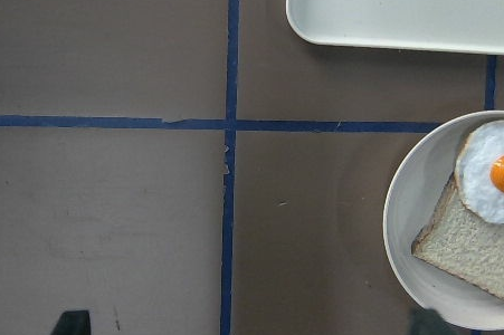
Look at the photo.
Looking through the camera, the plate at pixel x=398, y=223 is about 47.4 centimetres away.
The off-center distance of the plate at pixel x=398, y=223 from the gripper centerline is 16.3 centimetres right.
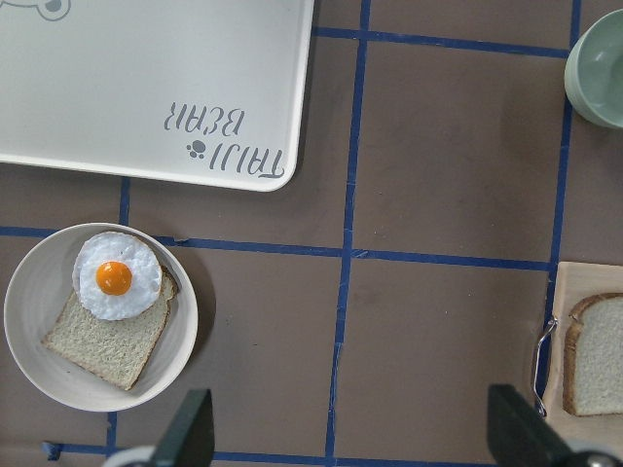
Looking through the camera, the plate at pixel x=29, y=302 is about 47.5 centimetres away.
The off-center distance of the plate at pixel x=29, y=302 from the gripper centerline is 31.2 centimetres left.
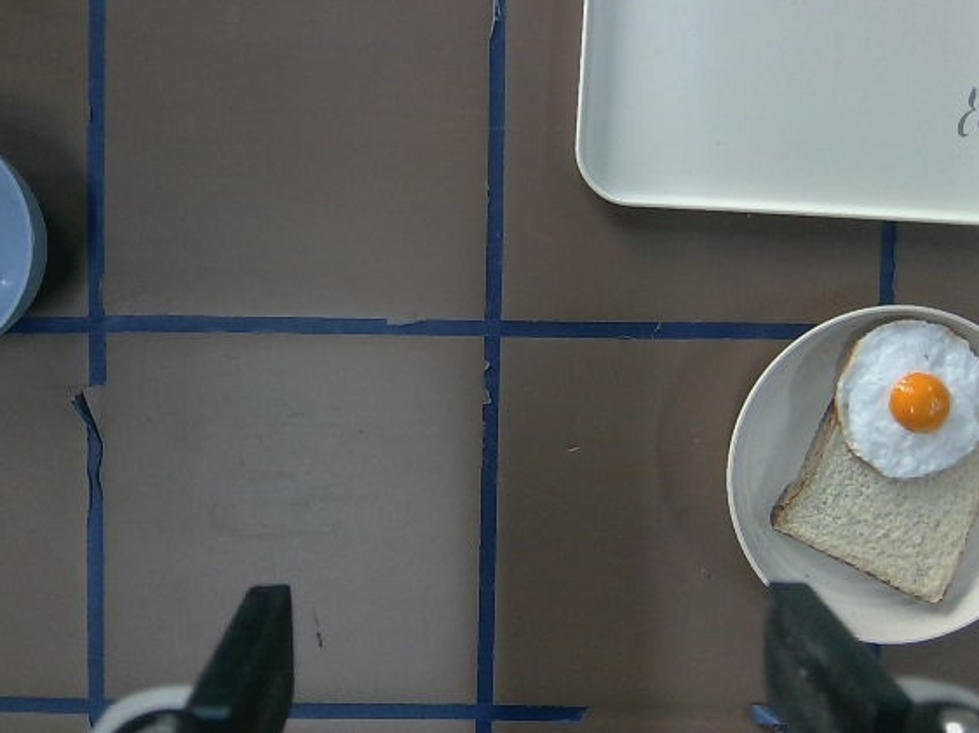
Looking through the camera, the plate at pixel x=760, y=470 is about 48.6 centimetres away.
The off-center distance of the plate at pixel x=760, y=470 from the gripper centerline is 16.6 centimetres right.
